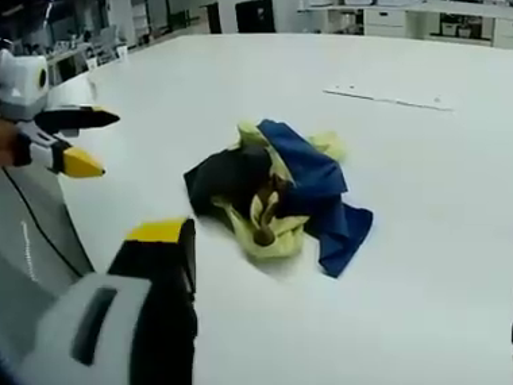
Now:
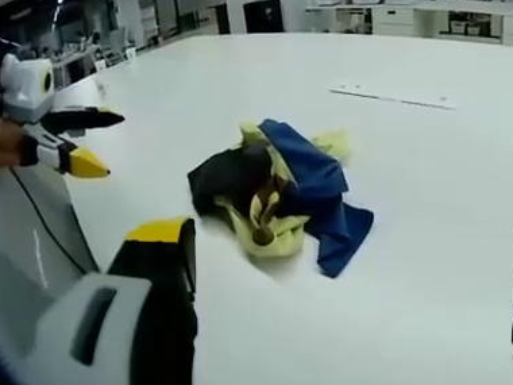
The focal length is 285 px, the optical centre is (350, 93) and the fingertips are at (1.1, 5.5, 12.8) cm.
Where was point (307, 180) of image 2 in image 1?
[306, 181]
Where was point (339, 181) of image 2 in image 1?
[338, 182]
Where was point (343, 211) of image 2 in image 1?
[343, 211]
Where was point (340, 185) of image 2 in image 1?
[339, 186]
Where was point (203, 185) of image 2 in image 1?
[200, 185]
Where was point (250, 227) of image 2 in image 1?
[250, 228]
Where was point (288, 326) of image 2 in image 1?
[291, 326]
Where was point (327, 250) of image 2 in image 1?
[328, 250]
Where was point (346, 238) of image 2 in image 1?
[346, 238]
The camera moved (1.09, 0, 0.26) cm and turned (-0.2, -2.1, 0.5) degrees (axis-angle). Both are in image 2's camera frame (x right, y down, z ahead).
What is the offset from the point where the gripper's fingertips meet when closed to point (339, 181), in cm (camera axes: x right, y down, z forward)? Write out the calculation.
In image 1: (338, 182)
Lens distortion: small
Without the rotation = (338, 182) rotated by (0.2, 2.1, -0.5) degrees = (349, 181)
Shift in x = 349 - 339 = 10 px
Pixels from centre = 349 - 350 = -1 px
Depth = (focal length · move right - pixels from centre · move ahead) / shift = (285 · 1.09 - (-1) · 0.26) / 10 = (310.65 - (-0.26)) / 10 = 310.91 / 10 = 31.1 cm
Right of the camera ≈ -1.3 cm
Down from the camera ≈ 9.9 cm
From the fingertips = (right, down, depth) - fingertips = (-1.3, 9.9, 31.1) - (1.1, 5.5, 12.8) = (-2.4, 4.4, 18.3) cm
Would the fingertips close on that exact spot? no
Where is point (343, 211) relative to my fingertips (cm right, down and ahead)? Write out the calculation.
In image 1: (343, 211)
Lens distortion: too large to triangulate
Depth by eye ≈ 28.7 cm
Right of the camera ≈ -0.8 cm
Down from the camera ≈ 12.6 cm
From the fingertips = (right, down, depth) - fingertips = (-0.8, 12.6, 28.7) - (1.1, 5.5, 12.8) = (-1.9, 7.1, 15.9) cm
Would the fingertips close on that exact spot? no
